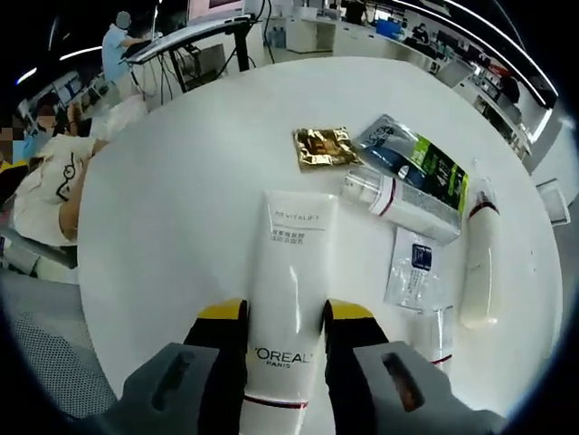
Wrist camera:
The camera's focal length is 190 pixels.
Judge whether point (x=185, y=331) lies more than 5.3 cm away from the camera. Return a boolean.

true

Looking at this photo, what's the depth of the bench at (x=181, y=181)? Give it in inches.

approximately 6.9 in

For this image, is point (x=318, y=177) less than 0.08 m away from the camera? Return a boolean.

false

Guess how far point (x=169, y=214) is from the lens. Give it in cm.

approximately 15.8 cm

